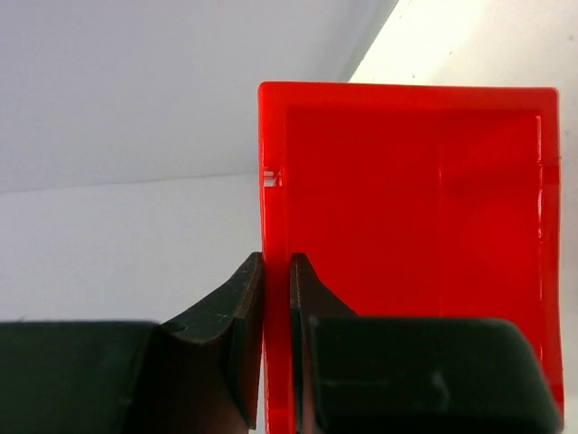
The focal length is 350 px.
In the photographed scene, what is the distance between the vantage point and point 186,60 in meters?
0.402

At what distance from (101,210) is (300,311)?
692 millimetres

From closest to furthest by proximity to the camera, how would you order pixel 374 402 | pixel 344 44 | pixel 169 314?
pixel 374 402 → pixel 344 44 → pixel 169 314

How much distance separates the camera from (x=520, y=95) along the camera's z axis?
134 millimetres

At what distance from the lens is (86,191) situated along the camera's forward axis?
66.7cm

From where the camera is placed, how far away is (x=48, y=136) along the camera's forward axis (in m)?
0.487

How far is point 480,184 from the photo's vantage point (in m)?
0.167

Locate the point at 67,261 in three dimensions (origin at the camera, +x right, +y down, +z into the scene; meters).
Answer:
(-0.418, 0.077, 0.640)

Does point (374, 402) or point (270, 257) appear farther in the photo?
point (270, 257)

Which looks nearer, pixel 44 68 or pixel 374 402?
pixel 374 402

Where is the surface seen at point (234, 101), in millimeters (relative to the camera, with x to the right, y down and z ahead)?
(-84, -164, 488)

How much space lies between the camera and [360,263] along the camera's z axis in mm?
188

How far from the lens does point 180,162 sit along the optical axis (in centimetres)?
63.3

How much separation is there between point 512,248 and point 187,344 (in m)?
0.158

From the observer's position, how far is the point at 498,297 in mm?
166

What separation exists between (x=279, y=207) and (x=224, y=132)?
0.471 m

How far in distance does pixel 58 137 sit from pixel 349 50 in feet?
1.371

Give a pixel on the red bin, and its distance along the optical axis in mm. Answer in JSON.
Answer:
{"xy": [406, 226], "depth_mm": 192}
